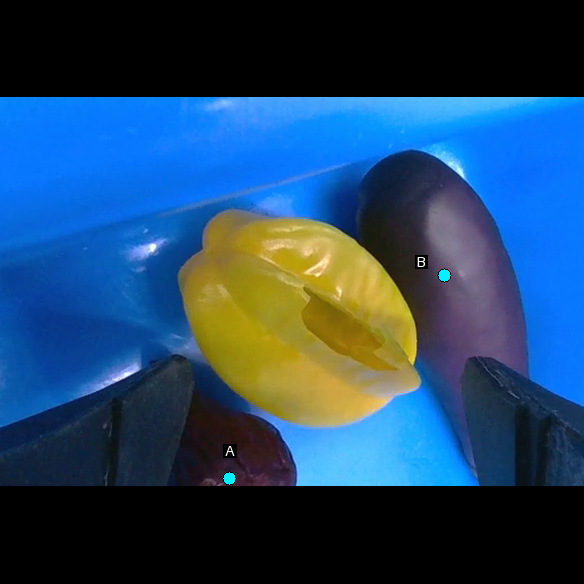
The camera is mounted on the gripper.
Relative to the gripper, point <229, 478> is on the left.
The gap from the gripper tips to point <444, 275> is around 4.9 centimetres.
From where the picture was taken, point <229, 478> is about 14.6 centimetres away.
